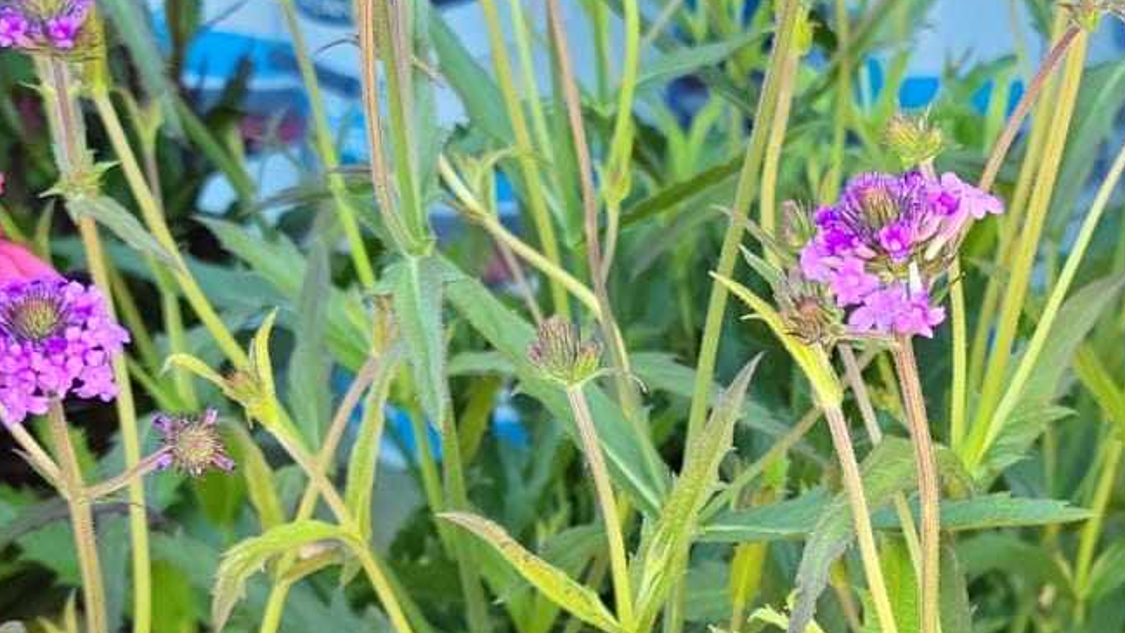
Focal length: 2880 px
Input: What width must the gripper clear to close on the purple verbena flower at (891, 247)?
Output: ~4.1 centimeters.
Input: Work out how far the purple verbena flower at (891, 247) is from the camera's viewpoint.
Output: ~66.9 centimeters.
